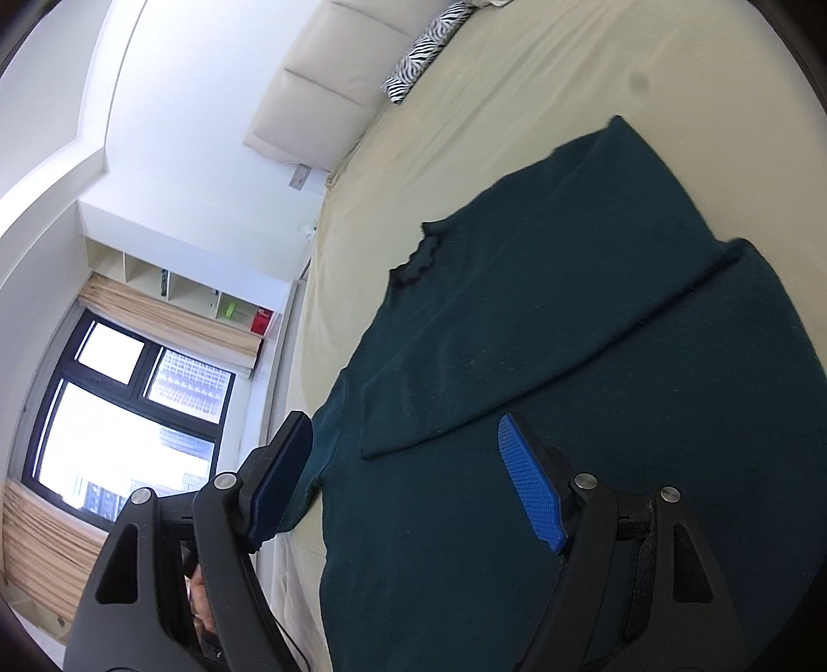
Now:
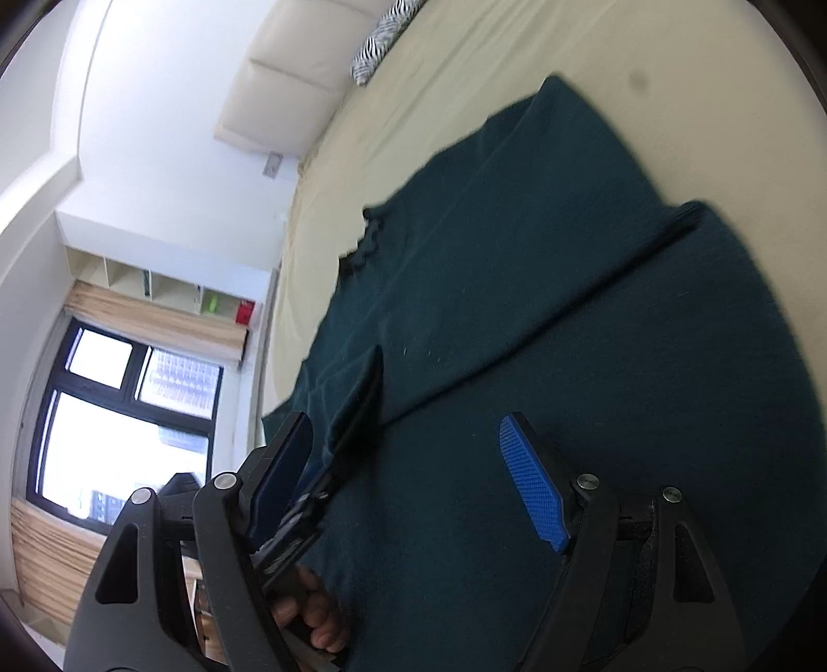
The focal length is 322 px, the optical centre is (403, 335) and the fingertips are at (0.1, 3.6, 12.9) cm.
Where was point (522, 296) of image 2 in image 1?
[595, 313]
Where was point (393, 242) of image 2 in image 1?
[451, 260]
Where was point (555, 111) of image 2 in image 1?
[620, 151]
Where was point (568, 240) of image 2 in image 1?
[635, 266]
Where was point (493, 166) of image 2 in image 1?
[562, 195]
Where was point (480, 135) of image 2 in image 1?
[548, 163]
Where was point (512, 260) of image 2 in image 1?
[585, 282]
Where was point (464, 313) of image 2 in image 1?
[539, 327]
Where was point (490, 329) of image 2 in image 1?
[566, 341]
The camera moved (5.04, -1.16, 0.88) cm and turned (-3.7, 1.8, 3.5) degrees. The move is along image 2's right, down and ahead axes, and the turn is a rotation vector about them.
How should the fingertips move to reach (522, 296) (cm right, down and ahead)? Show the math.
Same point in image 1: (595, 313)
Lens distortion: too large to triangulate
Depth by eye: about 16.6 cm
Right of the camera: about 6.5 cm
Down from the camera: about -2.1 cm
Offset = (right, down, depth) - fingertips = (6.5, -2.1, 16.6) - (0.1, 3.6, 12.9) = (6.4, -5.7, 3.7) cm
Between the fingers? no
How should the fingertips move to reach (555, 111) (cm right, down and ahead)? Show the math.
Same point in image 1: (620, 151)
Lens distortion: too large to triangulate
Depth by eye: about 16.6 cm
Right of the camera: about 10.7 cm
Down from the camera: about -15.7 cm
Offset = (right, down, depth) - fingertips = (10.7, -15.7, 16.6) - (0.1, 3.6, 12.9) = (10.6, -19.3, 3.7) cm
Between the fingers? no
